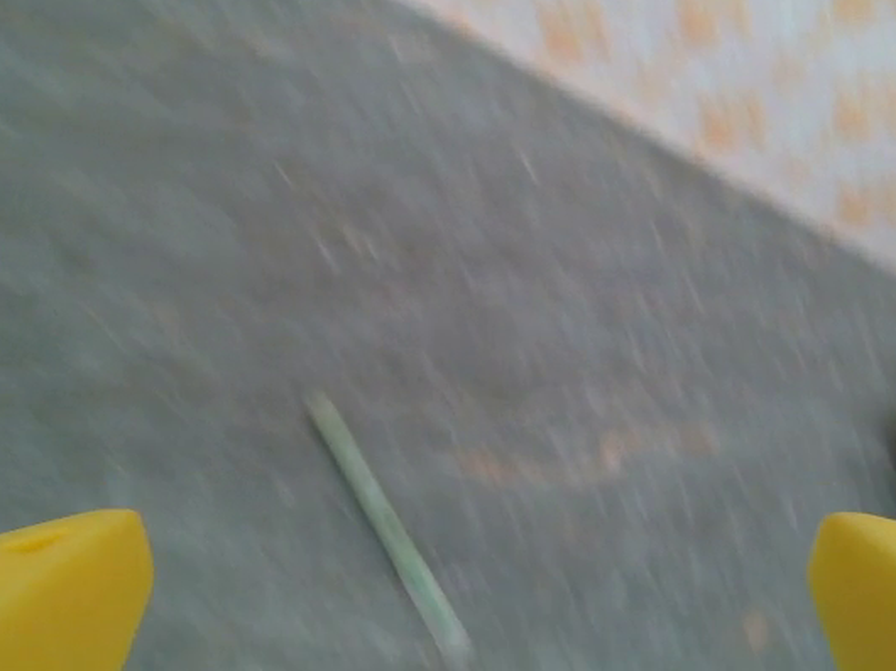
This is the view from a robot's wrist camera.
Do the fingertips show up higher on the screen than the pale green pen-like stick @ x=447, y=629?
Yes
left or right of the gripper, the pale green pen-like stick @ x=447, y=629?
Left
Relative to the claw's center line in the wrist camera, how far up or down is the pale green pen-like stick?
Down 6.7in
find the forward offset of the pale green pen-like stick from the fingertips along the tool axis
About 4.6in
